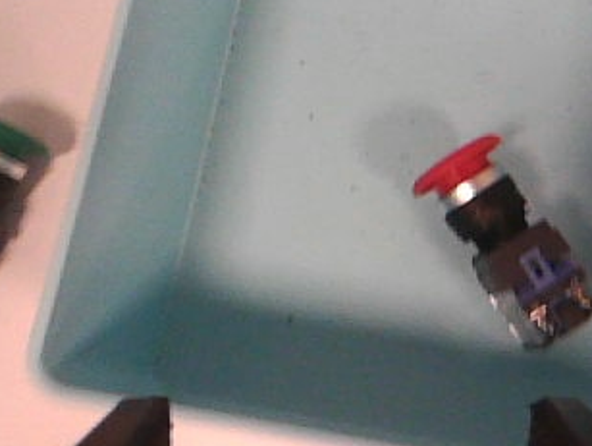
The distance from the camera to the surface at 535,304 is 33cm.
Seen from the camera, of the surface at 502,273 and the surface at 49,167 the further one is the surface at 49,167.
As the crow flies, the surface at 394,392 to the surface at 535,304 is 7cm.
